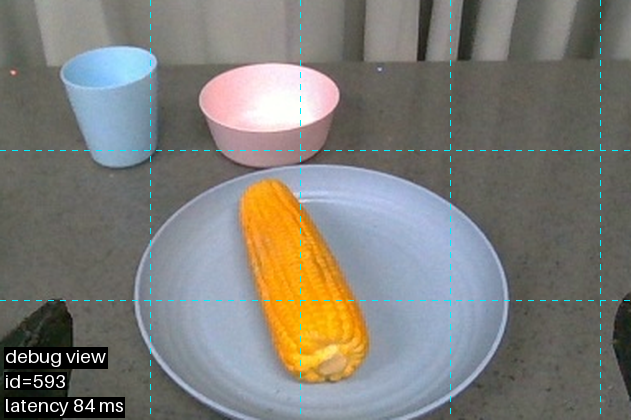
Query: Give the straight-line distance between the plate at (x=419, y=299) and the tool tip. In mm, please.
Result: around 330 millimetres
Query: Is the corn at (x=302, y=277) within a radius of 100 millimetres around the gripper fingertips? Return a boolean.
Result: false
